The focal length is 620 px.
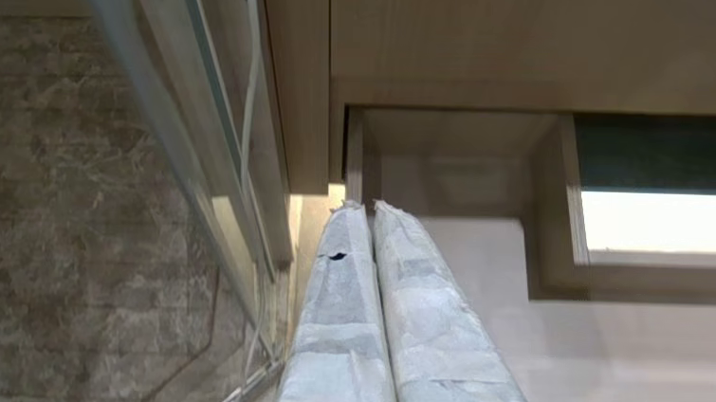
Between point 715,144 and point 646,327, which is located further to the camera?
point 715,144

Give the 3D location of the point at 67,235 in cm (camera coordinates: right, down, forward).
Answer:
(-50.8, 6.0, 101.5)

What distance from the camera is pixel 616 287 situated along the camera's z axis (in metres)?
0.814

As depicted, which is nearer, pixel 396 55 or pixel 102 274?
pixel 396 55

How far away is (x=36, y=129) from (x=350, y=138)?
2.206 feet

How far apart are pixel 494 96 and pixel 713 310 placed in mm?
429

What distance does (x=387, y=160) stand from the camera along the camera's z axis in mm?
875

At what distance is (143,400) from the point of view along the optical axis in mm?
909

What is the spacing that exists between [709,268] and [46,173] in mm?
1029

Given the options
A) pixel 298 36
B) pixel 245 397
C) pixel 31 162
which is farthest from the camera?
pixel 31 162

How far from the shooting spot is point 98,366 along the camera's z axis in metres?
0.922

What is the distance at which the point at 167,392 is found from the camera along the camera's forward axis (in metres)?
0.921

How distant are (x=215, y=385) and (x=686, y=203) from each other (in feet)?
2.504

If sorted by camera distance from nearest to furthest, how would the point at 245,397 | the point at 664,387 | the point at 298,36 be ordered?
the point at 298,36 → the point at 664,387 → the point at 245,397

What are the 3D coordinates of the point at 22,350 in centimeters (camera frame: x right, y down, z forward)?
(-54.3, 23.8, 91.8)

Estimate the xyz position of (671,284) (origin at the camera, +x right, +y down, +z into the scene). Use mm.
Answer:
(392, 109, 806)

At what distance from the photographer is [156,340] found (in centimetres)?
95.6

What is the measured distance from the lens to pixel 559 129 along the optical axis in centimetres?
78.8

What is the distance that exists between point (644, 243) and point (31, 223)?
0.981 metres

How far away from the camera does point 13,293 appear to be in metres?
0.958

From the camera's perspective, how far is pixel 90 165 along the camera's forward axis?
1076 mm

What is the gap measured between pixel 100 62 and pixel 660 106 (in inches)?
37.68
